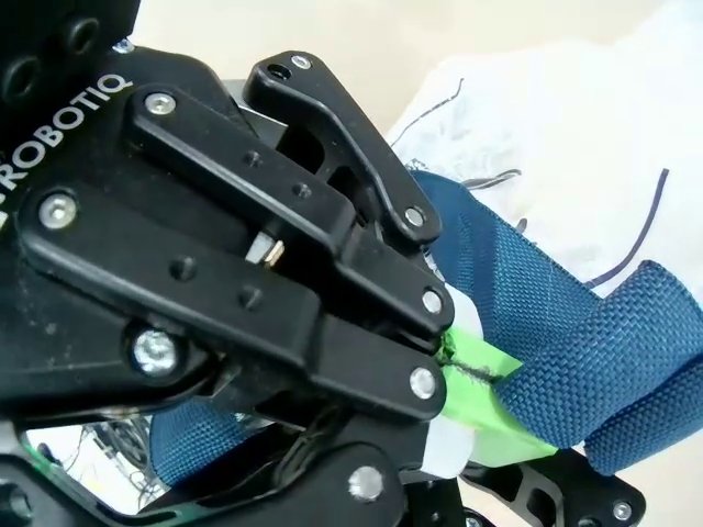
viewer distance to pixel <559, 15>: 10.1 inches
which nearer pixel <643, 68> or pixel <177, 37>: pixel <643, 68>
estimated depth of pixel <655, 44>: 8.8 inches
